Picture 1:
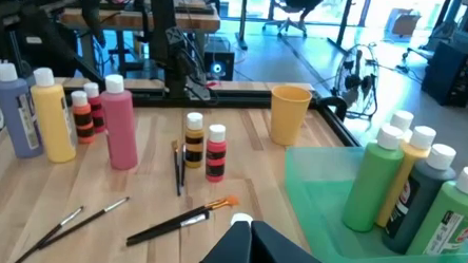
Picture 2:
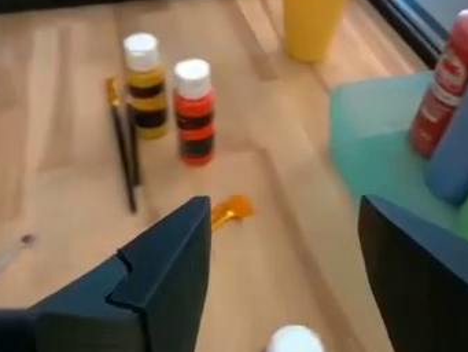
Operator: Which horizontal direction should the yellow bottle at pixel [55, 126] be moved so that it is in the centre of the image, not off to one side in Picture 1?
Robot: right
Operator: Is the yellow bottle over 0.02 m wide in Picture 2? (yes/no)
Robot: yes
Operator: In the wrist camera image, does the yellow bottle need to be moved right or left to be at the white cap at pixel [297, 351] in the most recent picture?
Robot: right
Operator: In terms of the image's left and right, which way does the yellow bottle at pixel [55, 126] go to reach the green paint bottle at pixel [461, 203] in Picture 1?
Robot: right
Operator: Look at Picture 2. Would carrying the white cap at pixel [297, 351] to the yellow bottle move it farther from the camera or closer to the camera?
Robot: farther
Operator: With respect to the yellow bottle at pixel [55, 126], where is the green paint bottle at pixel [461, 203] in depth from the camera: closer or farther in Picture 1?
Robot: closer
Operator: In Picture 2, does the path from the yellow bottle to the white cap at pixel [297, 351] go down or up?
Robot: down
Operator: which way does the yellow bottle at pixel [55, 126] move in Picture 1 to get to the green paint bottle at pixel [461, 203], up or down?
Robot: down
